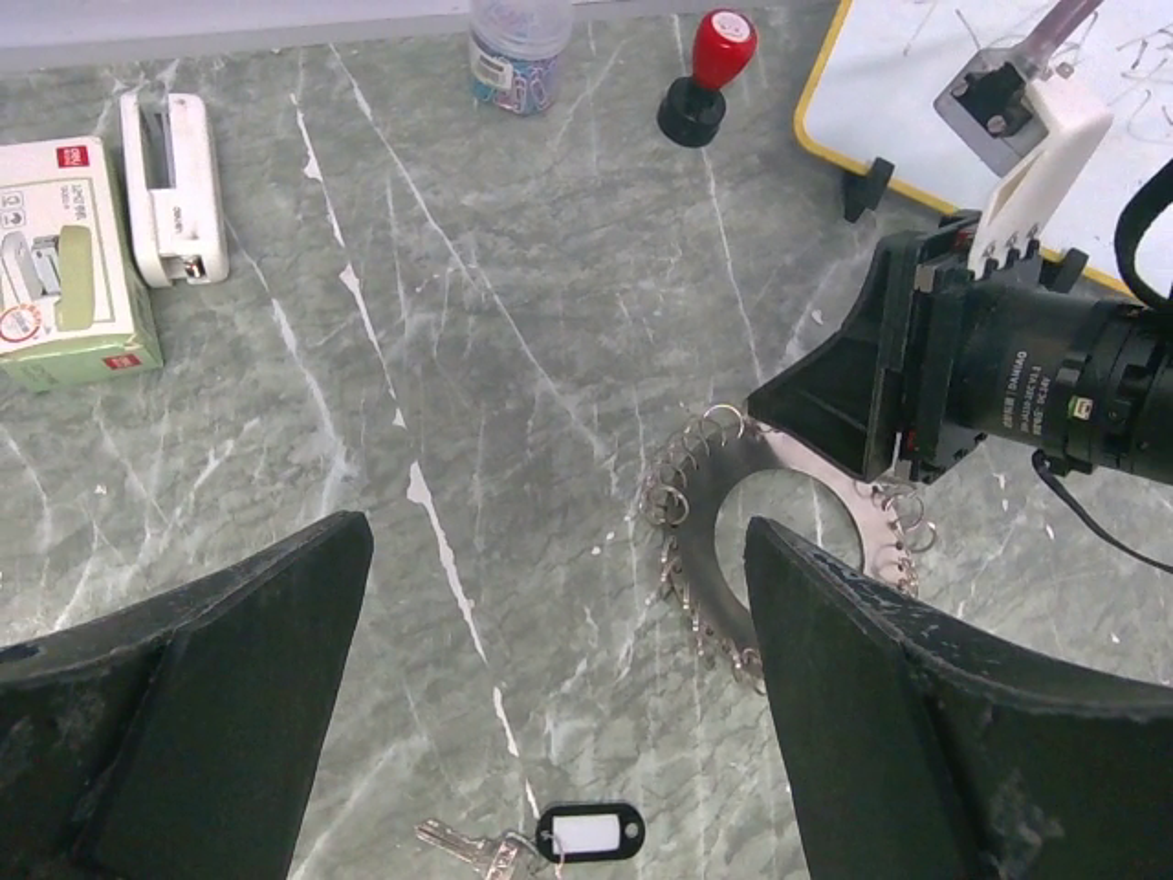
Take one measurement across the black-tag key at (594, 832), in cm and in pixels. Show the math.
Actual size ~ 4.8 cm
Endpoints: (535, 834), (643, 831)
Size in the image = sqrt((643 - 535)**2 + (834 - 831)**2) = 108 px
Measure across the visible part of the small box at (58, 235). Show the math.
Actual size ~ 11.3 cm
Endpoints: (42, 143), (84, 382)
Size in the image = sqrt((84 - 42)**2 + (382 - 143)**2) = 243 px
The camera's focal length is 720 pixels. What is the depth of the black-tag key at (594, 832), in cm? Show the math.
Distance = focal length * actual size / size in the image = 720 * 4.8 / 108 = 32.0 cm
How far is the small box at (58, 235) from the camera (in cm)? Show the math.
Distance = focal length * actual size / size in the image = 720 * 11.3 / 243 = 33.5 cm
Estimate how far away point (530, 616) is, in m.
0.337
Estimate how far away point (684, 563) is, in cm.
36.4
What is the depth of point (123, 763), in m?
0.073
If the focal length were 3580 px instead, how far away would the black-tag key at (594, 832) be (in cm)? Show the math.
Distance = focal length * actual size / size in the image = 3580 * 4.8 / 108 = 159.1 cm
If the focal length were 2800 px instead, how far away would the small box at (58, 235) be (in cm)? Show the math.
Distance = focal length * actual size / size in the image = 2800 * 11.3 / 243 = 130.2 cm
